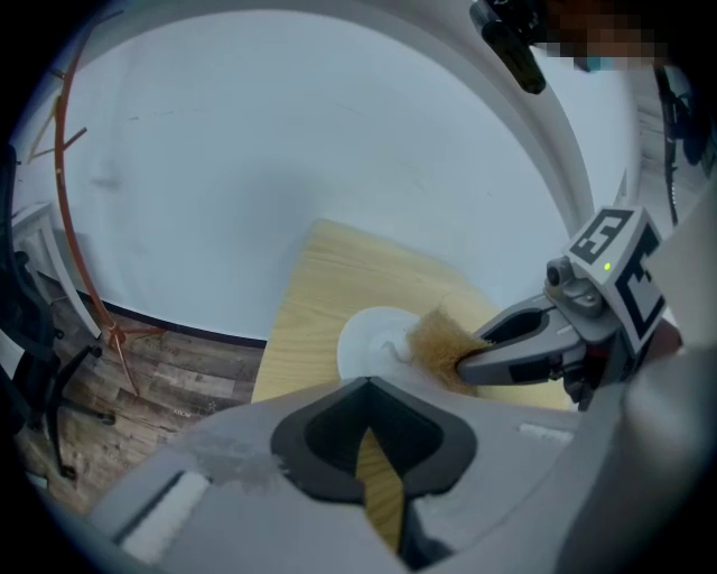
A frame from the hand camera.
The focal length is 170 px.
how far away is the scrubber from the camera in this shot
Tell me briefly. 14.8 cm or so.
